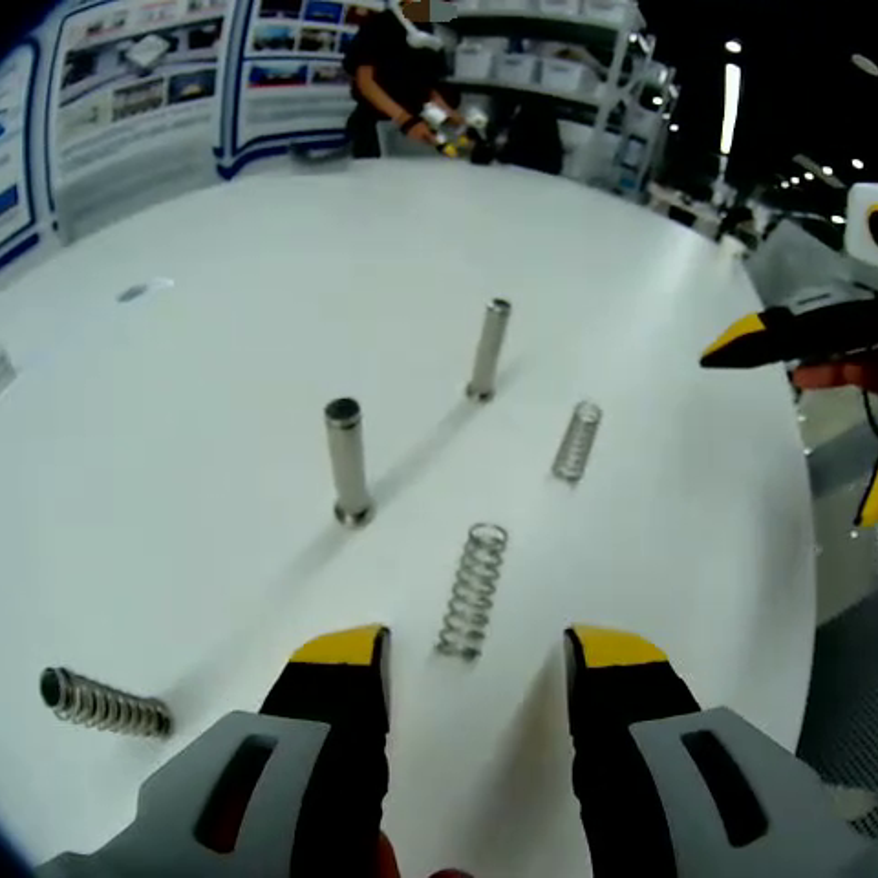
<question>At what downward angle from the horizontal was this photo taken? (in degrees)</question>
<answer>46</answer>
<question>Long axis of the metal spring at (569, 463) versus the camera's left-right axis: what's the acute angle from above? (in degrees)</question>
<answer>62</answer>
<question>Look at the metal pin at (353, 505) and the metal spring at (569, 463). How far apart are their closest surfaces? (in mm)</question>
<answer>88</answer>
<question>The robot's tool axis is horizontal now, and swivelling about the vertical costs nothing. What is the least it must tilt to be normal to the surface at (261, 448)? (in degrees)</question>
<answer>90</answer>
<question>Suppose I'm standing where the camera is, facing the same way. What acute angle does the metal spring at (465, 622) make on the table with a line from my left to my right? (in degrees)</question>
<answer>73</answer>
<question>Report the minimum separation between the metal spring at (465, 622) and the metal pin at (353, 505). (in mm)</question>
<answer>40</answer>
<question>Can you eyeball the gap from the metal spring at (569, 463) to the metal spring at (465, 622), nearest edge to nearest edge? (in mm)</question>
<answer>44</answer>
